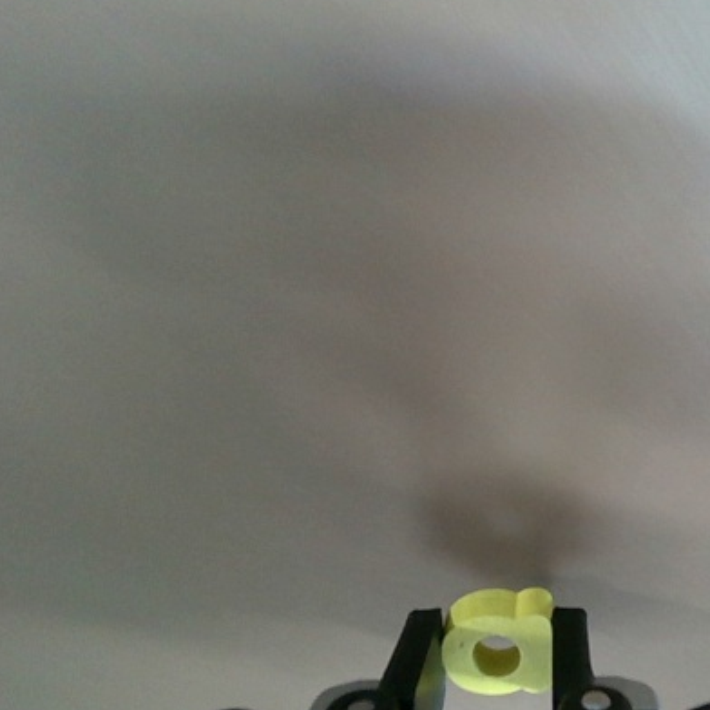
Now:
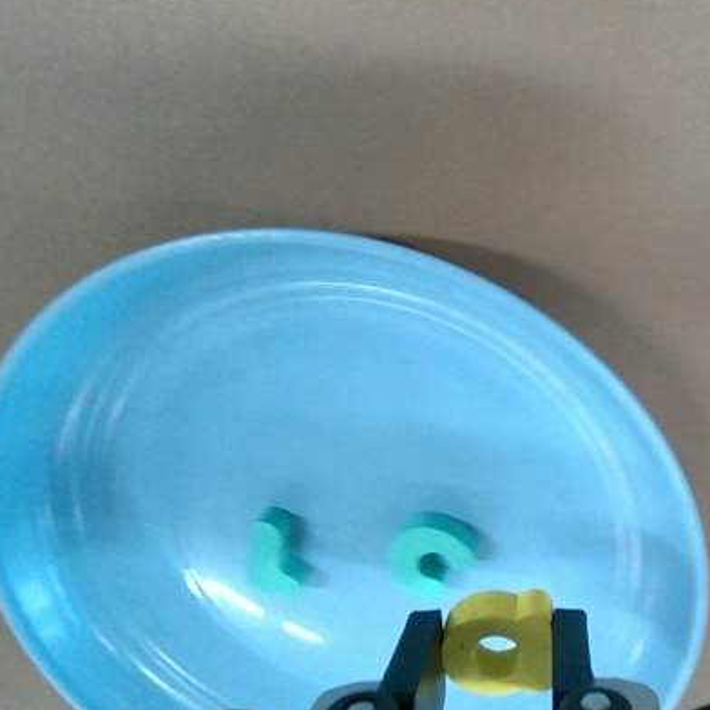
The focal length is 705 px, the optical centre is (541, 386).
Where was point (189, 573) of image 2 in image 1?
out of view
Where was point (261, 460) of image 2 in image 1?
out of view
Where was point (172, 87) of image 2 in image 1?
out of view
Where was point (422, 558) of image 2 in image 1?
out of view
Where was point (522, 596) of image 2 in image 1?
moved
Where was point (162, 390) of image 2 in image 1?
out of view
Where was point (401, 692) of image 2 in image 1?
on the gripper
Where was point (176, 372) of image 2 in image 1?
out of view
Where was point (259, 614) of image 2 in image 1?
out of view
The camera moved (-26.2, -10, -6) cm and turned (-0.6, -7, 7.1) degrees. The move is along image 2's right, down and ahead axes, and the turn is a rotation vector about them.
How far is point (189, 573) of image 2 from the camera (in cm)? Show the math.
In image 1: out of view, so can't triangulate
Depth ≈ 21.5 cm
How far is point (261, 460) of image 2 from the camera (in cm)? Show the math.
In image 1: out of view, so can't triangulate
Depth ≈ 19.8 cm
